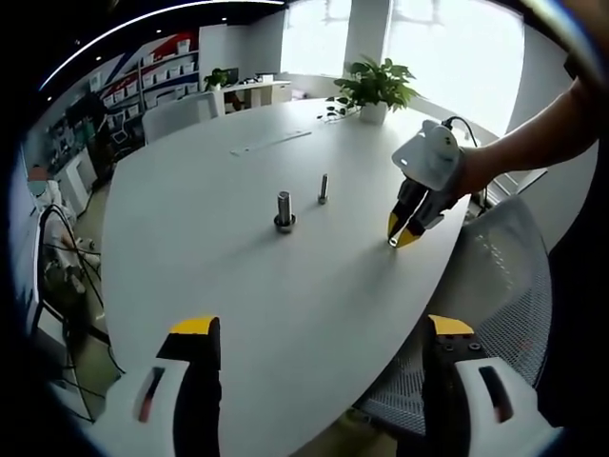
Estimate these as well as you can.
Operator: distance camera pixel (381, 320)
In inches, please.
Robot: Seen from the camera, pixel (381, 320) lies at a depth of 9.1 inches.
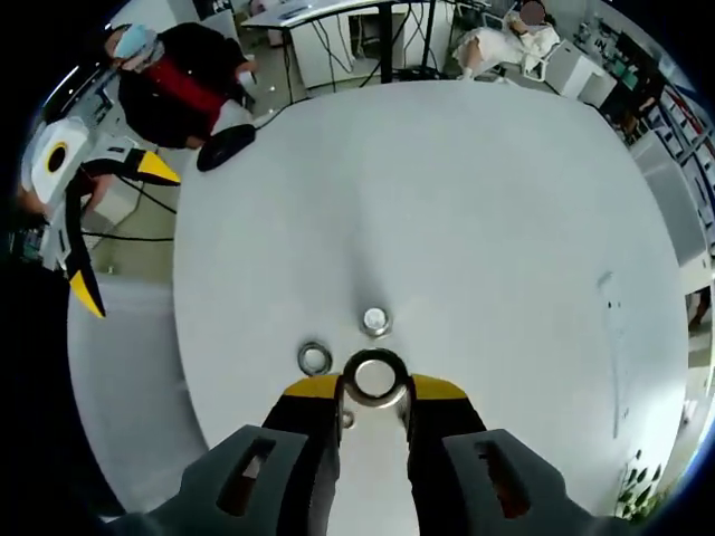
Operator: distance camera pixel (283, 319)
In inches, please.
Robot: Seen from the camera, pixel (283, 319) lies at a depth of 9.0 inches.
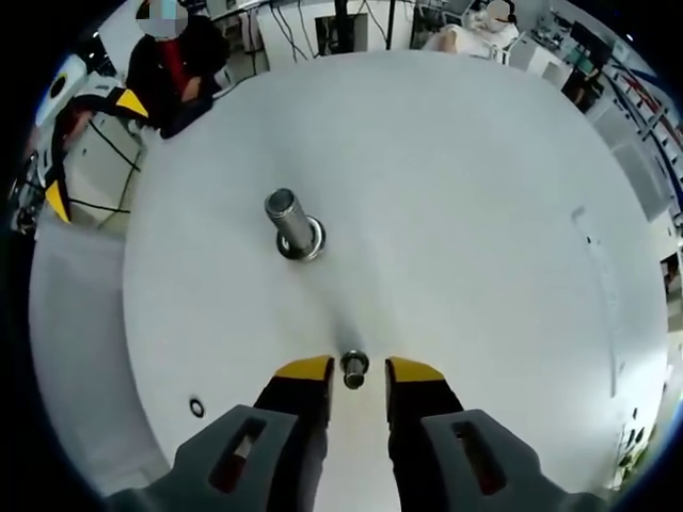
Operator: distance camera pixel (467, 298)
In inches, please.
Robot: Seen from the camera, pixel (467, 298) lies at a depth of 6.4 inches.
